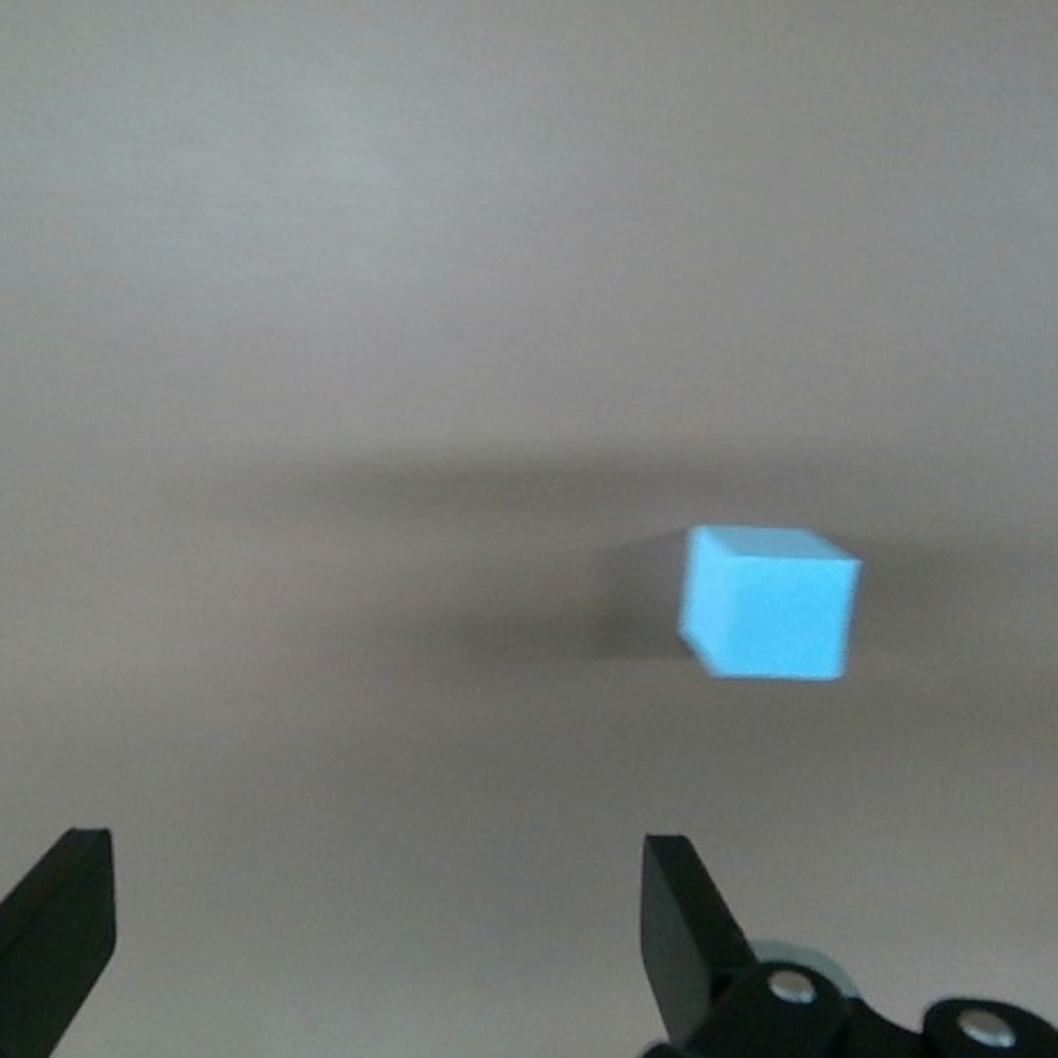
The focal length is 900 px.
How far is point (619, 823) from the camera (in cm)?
51.4
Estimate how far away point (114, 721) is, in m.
0.493
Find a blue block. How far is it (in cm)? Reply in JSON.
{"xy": [767, 593], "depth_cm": 41.6}
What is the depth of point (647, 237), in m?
0.435
